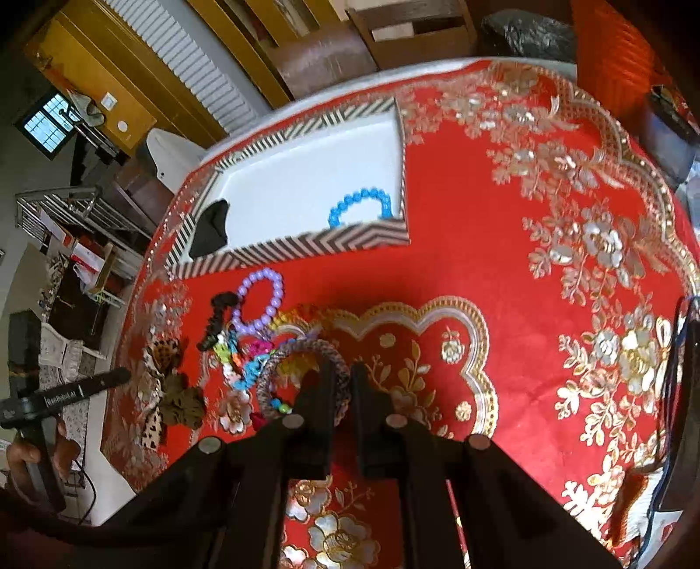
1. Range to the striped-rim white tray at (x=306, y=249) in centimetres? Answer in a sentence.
By my estimate, the striped-rim white tray at (x=306, y=249) is 24.4 centimetres from the camera.
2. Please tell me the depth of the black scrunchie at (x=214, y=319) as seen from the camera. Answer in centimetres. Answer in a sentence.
The black scrunchie at (x=214, y=319) has a depth from the camera of 25.1 centimetres.
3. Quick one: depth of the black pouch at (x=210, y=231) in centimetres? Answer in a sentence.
The estimated depth of the black pouch at (x=210, y=231) from the camera is 31.4 centimetres.
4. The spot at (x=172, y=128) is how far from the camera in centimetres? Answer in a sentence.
The distance between the lens and the spot at (x=172, y=128) is 84.5 centimetres.
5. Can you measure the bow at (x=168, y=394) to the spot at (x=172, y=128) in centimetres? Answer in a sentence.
The vector from the bow at (x=168, y=394) to the spot at (x=172, y=128) has a length of 119.1 centimetres.
